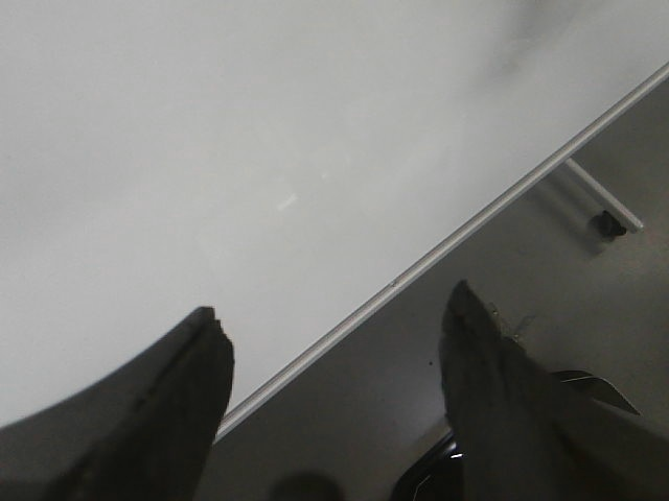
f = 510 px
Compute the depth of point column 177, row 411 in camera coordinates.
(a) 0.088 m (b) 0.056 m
(a)
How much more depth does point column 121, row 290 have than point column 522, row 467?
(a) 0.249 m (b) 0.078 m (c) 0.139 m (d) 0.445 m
(a)
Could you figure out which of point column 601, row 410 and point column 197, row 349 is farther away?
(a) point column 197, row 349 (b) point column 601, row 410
(a)
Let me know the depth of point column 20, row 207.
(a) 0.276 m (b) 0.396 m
(a)
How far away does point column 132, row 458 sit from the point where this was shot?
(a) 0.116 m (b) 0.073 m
(b)
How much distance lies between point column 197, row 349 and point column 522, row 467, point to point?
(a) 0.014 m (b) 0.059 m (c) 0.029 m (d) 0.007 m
(b)
